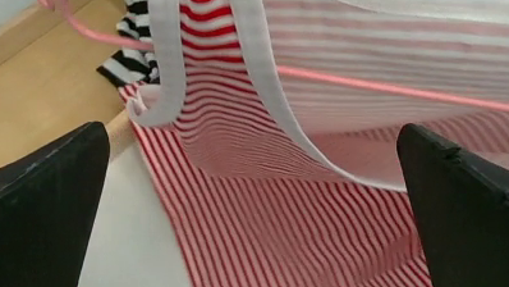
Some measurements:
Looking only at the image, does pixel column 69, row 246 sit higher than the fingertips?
No.

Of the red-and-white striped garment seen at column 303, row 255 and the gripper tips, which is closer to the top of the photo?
The gripper tips.

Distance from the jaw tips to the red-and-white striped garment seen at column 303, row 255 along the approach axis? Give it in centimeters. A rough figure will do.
12 cm.

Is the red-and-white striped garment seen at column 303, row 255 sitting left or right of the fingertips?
Right.

